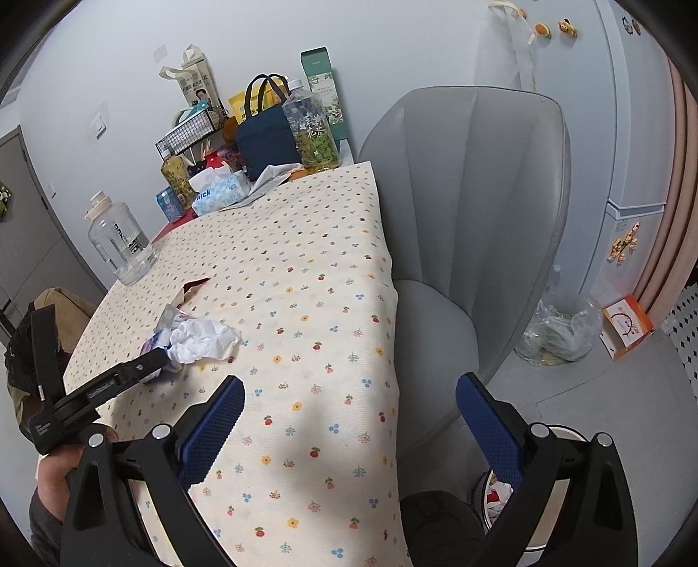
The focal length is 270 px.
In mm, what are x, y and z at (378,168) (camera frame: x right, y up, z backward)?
(64, 285, -534)

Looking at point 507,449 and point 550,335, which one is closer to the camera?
point 507,449

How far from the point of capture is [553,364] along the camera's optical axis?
0.77 metres

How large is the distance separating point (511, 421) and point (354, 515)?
0.12 metres

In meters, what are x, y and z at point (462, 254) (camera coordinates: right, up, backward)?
(0.228, 0.089, -0.503)

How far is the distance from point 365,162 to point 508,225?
0.34m

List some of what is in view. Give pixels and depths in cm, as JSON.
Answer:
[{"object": "crumpled tissue", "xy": [205, 340], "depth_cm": 22.5}, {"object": "trash bin", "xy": [502, 493], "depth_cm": 43.3}, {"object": "grey chair", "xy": [471, 227], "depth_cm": 44.7}]

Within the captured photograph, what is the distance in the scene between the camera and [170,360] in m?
0.23

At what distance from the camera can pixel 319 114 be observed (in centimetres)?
46.8

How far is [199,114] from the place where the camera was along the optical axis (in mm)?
633

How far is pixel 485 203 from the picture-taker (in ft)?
1.30

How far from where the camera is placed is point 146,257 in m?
0.47

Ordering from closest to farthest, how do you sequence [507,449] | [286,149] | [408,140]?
[507,449] → [408,140] → [286,149]

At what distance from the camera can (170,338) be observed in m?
0.23

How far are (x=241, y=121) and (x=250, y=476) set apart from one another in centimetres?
89.3

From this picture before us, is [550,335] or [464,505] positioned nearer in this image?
[464,505]

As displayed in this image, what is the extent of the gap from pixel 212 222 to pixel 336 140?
1.756ft

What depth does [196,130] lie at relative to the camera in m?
0.67
